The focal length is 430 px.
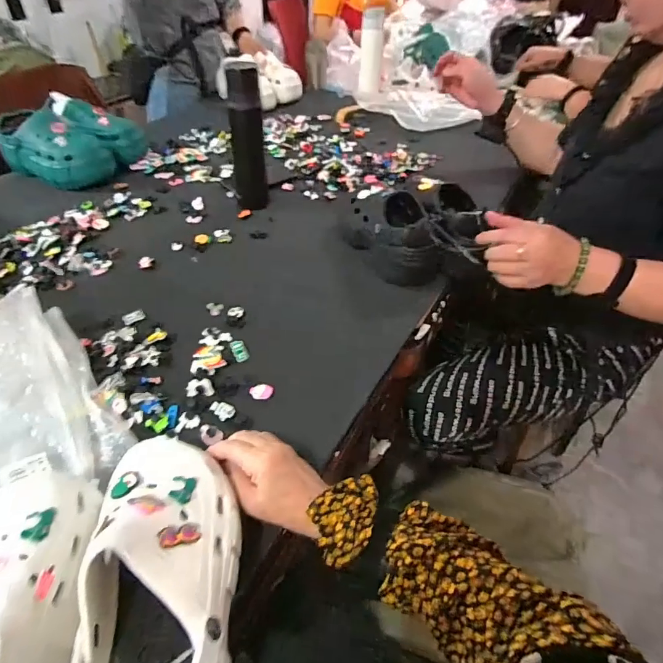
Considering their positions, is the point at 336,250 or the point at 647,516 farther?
the point at 647,516

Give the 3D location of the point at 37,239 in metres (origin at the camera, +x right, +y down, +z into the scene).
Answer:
(-0.528, -0.158, 0.773)

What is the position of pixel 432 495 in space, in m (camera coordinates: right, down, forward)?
(0.220, 0.366, 0.931)

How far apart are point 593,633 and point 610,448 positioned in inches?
49.67

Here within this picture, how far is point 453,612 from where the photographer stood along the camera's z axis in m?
0.326

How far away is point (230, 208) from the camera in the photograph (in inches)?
35.55

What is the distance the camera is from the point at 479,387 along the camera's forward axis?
81.8 cm

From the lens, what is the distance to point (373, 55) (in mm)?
1356

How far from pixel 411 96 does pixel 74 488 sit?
130.1 centimetres

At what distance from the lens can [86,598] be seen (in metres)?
0.267

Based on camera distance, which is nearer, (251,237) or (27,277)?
(27,277)

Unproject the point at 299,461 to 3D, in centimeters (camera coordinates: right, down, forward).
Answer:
(-3.3, 13.2, 41.8)

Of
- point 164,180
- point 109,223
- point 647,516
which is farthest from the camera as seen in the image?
point 647,516

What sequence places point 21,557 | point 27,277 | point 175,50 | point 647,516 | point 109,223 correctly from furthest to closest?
1. point 175,50
2. point 647,516
3. point 109,223
4. point 27,277
5. point 21,557

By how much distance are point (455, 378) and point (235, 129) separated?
2.015 ft

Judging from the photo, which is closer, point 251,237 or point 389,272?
point 389,272

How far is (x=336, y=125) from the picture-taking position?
132.0 centimetres

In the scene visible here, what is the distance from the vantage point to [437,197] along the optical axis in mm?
763

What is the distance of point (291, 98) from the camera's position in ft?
4.767

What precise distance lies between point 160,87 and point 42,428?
131.2 centimetres

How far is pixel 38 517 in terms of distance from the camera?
313mm

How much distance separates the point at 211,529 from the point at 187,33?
60.17 inches

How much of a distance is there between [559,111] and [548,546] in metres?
1.298
